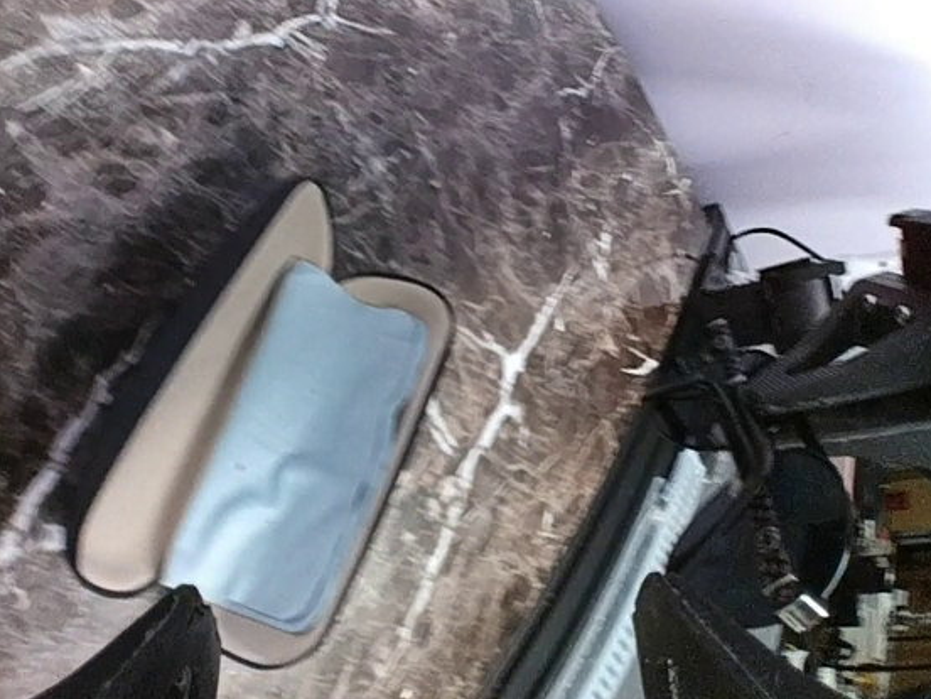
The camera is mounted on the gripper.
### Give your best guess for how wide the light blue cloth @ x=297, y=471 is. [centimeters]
6.0 centimeters

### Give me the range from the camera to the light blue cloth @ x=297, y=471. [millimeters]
206 millimeters

